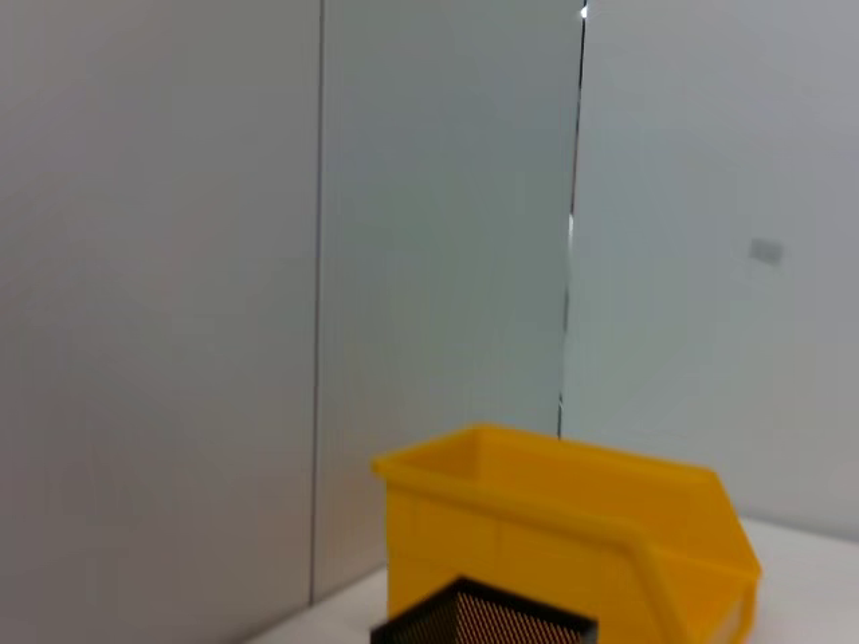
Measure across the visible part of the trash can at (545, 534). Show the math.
Actual span ≈ 23.4 cm
Edges: (385, 534), (745, 534)
Span in pixels = 745 - 385 = 360 px
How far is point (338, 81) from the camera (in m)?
0.569
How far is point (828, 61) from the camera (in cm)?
76.2
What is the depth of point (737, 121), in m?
0.810
